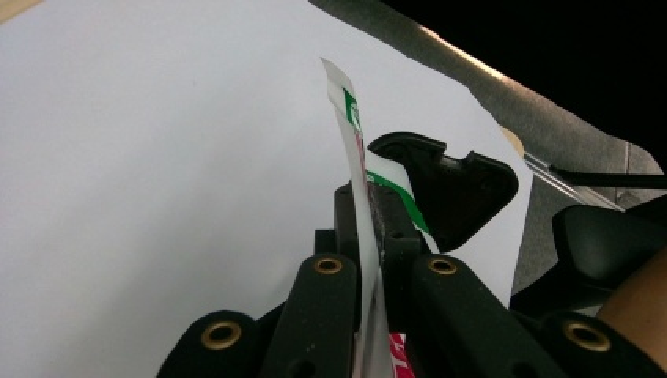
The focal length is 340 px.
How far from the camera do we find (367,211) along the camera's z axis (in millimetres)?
91

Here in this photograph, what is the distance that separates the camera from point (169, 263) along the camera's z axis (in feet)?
0.814

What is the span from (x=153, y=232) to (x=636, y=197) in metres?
1.723

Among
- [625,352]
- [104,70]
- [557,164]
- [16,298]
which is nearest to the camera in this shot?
[625,352]

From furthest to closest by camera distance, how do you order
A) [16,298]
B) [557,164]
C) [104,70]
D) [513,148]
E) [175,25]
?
[557,164], [513,148], [175,25], [104,70], [16,298]

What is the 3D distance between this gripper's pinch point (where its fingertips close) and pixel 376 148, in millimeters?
32

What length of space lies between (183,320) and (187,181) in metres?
0.107

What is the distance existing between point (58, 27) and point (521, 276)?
4.003ft

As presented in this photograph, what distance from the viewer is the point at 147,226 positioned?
0.256 metres

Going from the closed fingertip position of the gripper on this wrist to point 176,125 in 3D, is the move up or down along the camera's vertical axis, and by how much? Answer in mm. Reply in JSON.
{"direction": "up", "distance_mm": 63}

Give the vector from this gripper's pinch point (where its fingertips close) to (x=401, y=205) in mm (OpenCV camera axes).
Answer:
(10, -3, -16)

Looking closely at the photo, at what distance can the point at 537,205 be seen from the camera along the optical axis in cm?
121.7

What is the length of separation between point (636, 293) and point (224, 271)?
326 mm

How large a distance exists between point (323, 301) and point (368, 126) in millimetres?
300

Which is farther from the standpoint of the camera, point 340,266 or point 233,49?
point 233,49

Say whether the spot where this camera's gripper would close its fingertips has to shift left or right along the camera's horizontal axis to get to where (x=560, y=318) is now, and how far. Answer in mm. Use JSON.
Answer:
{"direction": "right", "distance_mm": 30}

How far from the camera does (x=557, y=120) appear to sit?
4.722 ft

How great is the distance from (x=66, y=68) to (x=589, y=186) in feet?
5.004

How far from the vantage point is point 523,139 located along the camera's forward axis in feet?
4.388

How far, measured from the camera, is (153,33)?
332 millimetres

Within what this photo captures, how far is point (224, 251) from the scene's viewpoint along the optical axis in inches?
10.30

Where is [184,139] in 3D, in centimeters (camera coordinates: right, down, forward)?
(-12.8, -4.3, 29.3)

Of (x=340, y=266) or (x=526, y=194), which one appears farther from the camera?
(x=526, y=194)

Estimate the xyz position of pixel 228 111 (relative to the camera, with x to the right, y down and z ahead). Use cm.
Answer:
(-9.7, -7.2, 31.6)

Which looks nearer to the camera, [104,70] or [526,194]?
[104,70]

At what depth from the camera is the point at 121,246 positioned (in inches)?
9.66

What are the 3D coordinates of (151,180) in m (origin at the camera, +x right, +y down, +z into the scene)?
(-0.145, -0.007, 0.271)
